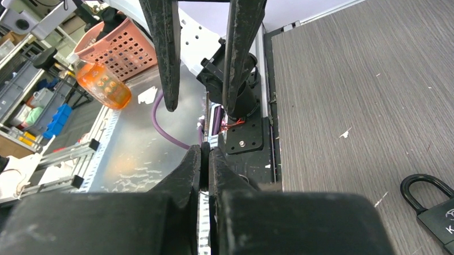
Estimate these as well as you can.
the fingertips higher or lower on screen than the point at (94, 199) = higher
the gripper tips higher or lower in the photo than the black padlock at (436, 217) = higher
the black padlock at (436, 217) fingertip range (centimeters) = 25.5
